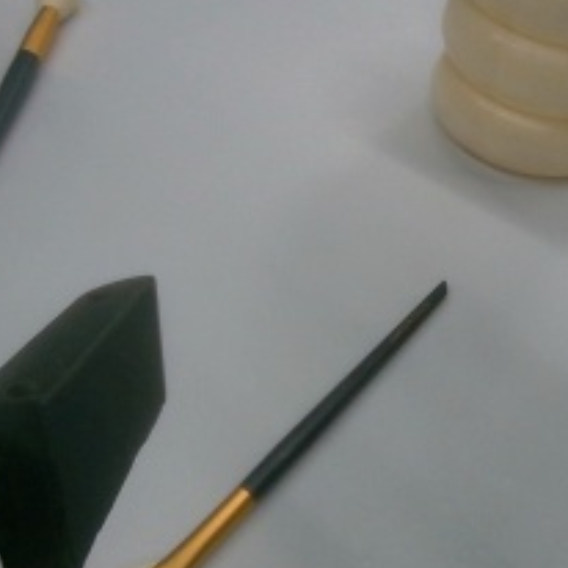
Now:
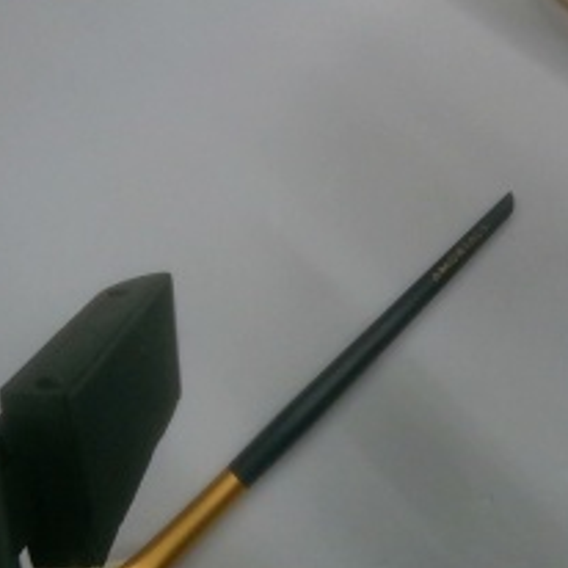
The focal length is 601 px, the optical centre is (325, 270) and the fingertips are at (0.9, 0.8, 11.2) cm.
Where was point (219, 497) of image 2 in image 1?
[233, 509]
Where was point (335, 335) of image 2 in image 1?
[319, 385]
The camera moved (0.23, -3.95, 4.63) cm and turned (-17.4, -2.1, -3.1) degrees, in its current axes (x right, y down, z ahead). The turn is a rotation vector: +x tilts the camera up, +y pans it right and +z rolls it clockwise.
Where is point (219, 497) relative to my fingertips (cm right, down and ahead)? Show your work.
Match in image 1: (233, 509)
Lens distortion: small
Without the rotation = (233, 509) rotated by (17.4, 2.1, 3.1) degrees = (254, 310)
Parallax in y = 310 - 497 = -187 px
Pixels from centre = 310 - 270 = 40 px
Depth = (focal length * move down - pixels from centre * move ahead) / parallax = (601 * (-3.95) - 40 * 4.63) / (-187) = (-2373.95 - 185.2) / (-187) = -2559.15 / (-187) = 13.7 cm
Right of the camera = (x - centre x) * depth / focal length = (219 - 325) * 13.7 / 601 = -2.4 cm
Down from the camera = (y - centre y) * depth / focal length = (497 - 270) * 13.7 / 601 = 5.2 cm
From the fingertips = (right, down, depth) - fingertips = (-2.4, 5.2, 13.7) - (0.9, 0.8, 11.2) = (-3.3, 4.4, 2.5) cm
Is that point where the fingertips would close? no
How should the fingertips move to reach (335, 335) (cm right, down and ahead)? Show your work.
Match in image 1: (319, 385)
Lens distortion: small
Without the rotation = (319, 385) rotated by (17.4, 2.1, 3.1) degrees = (340, 201)
Parallax in y = 201 - 335 = -134 px
Pixels from centre = 201 - 270 = -69 px
Depth = (focal length * move down - pixels from centre * move ahead) / parallax = (601 * (-3.95) - (-69) * 4.63) / (-134) = (-2373.95 - (-319.47)) / (-134) = -2054.48 / (-134) = 15.3 cm
Right of the camera = (x - centre x) * depth / focal length = (335 - 325) * 15.3 / 601 = 0.3 cm
Down from the camera = (y - centre y) * depth / focal length = (335 - 270) * 15.3 / 601 = 1.7 cm
From the fingertips = (right, down, depth) - fingertips = (0.3, 1.7, 15.3) - (0.9, 0.8, 11.2) = (-0.6, 0.9, 4.1) cm
Is that point where the fingertips would close? no
